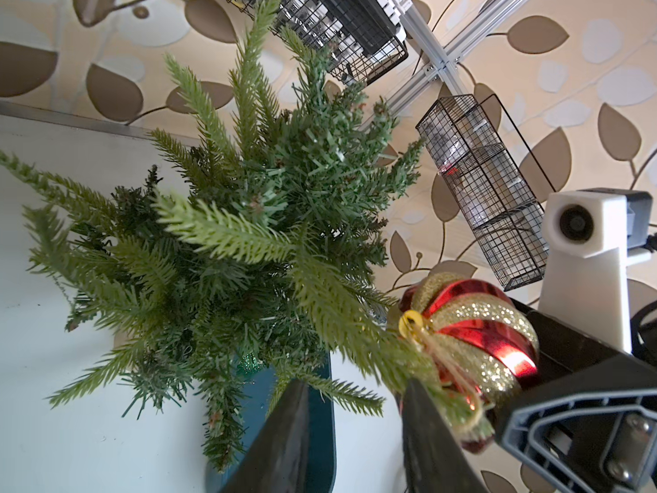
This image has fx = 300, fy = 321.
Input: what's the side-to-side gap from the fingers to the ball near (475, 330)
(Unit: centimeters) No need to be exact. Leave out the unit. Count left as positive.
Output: -5
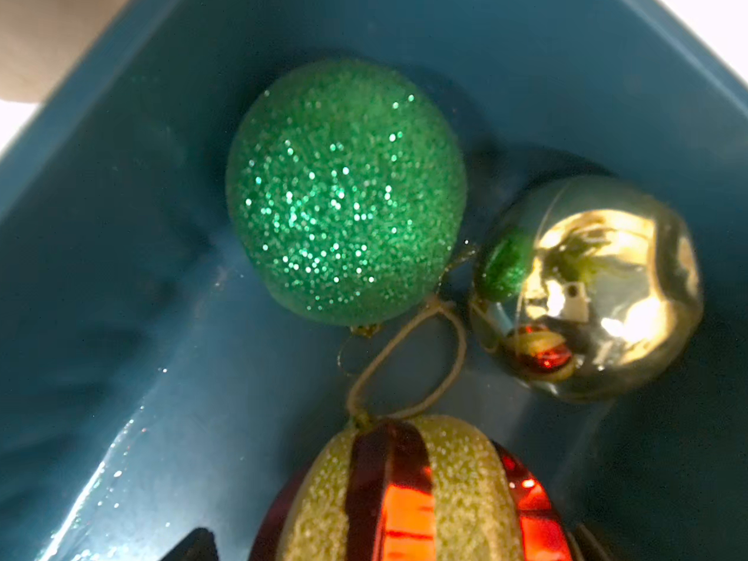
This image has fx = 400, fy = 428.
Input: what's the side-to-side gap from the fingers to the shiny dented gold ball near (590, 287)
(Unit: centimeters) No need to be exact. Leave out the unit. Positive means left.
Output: -5
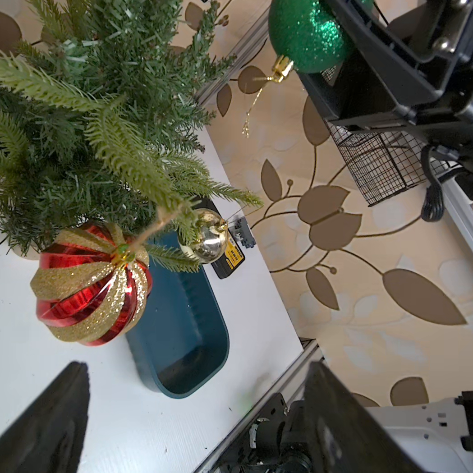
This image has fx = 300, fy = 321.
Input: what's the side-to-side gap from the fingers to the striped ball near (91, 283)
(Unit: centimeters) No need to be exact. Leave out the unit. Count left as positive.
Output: +6
